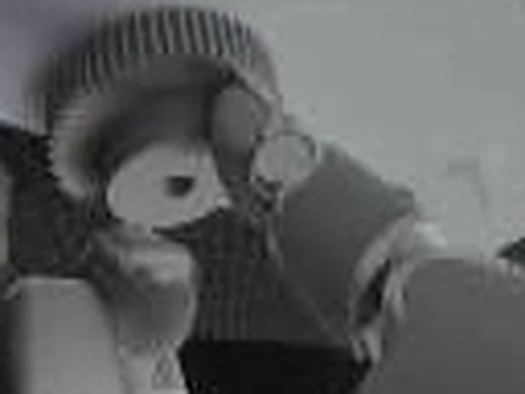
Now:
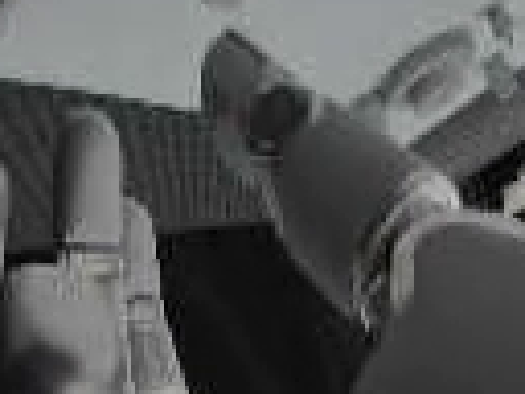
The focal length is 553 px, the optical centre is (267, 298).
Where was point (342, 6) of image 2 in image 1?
[345, 16]
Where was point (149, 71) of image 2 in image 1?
out of view
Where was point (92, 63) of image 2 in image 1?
out of view
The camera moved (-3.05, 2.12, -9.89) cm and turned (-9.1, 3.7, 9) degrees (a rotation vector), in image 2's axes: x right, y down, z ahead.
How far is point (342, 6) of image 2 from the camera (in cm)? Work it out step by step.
Same point in image 1: (345, 16)
Lens distortion: too large to triangulate
Depth ≈ 21.6 cm
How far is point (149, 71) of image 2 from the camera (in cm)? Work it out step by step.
Same point in image 1: out of view, so can't triangulate
Depth ≈ 19.9 cm
